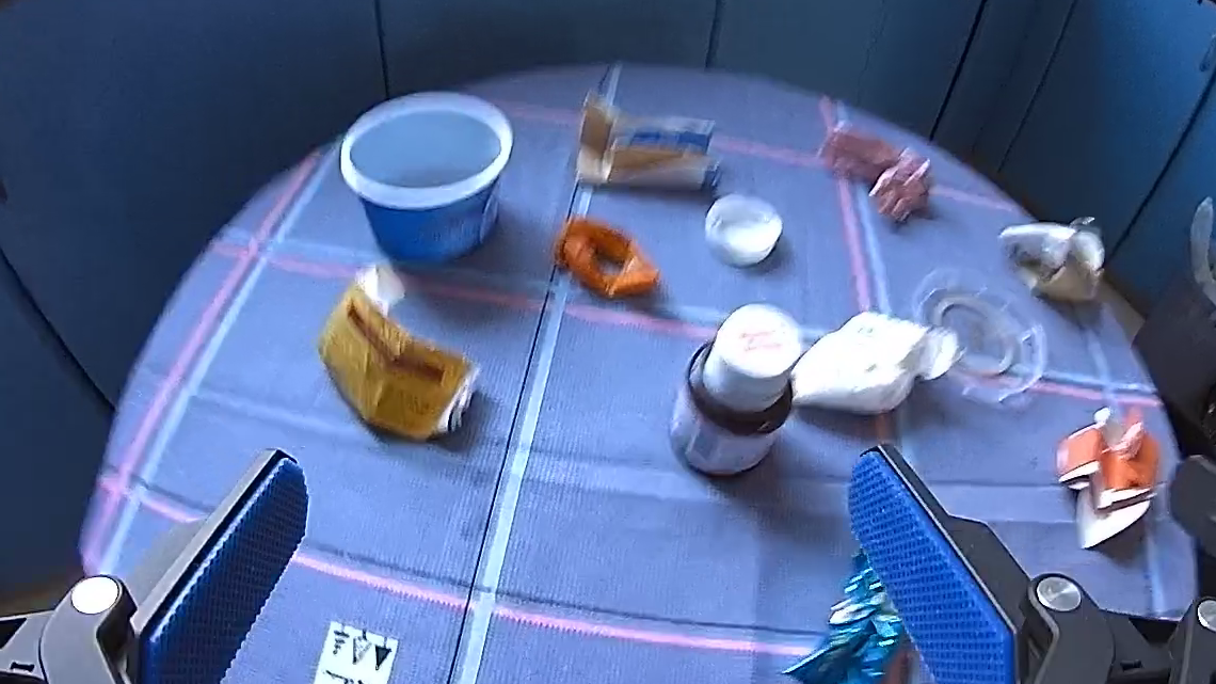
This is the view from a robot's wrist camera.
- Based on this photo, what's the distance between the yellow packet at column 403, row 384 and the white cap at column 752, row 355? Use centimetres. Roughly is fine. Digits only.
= 14
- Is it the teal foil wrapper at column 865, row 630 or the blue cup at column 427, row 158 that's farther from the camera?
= blue cup
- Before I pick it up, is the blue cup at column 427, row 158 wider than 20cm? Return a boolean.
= false
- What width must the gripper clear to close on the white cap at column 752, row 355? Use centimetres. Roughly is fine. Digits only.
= 3
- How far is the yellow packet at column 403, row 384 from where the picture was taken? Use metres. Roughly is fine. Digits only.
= 0.26
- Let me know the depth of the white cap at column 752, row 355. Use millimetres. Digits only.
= 221
